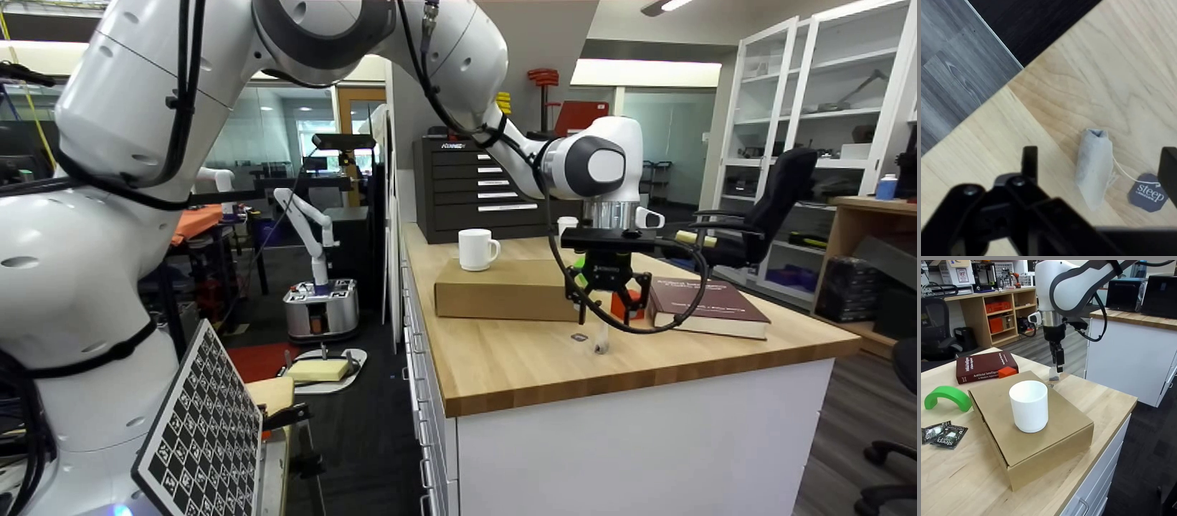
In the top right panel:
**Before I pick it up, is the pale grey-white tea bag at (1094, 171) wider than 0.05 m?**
no

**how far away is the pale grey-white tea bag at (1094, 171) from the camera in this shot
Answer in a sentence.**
The depth is 0.195 m.

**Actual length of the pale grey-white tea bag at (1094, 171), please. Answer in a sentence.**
It comes to about 0.058 m.

